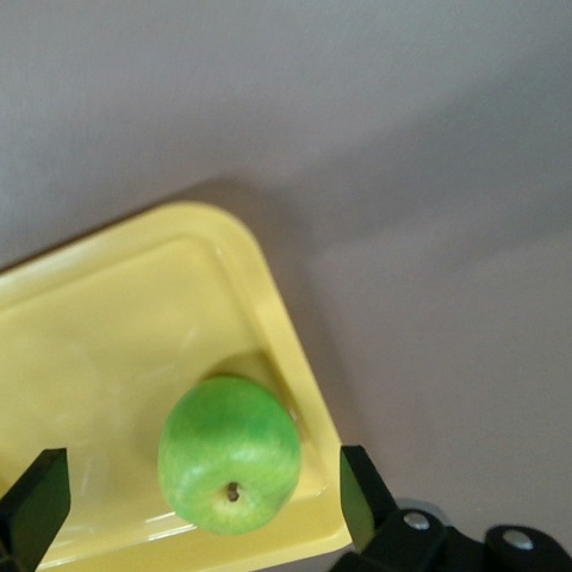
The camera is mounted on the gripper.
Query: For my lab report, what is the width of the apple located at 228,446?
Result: The physical width of the apple located at 228,446 comes out to 3.1 inches.
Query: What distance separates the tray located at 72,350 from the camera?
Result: From the viewpoint of this photo, the tray located at 72,350 is 11.1 inches away.
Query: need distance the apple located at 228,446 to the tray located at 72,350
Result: The tray located at 72,350 lies at a distance from the apple located at 228,446 of about 4.6 inches.
